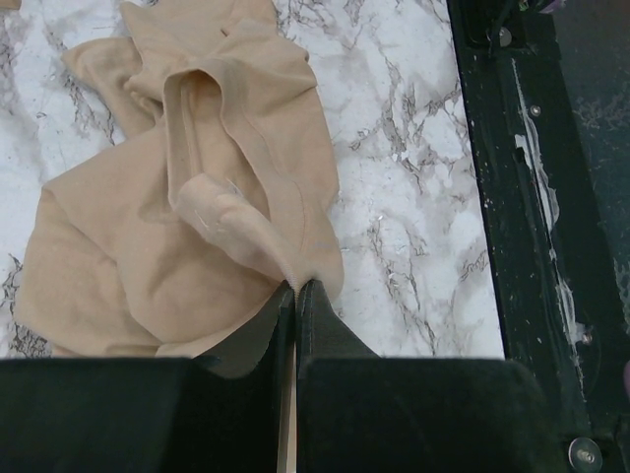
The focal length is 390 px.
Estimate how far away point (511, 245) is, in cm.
37.5
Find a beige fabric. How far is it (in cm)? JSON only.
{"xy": [162, 241], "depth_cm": 26.4}
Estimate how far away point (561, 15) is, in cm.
46.2
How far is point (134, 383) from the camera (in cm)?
3.2
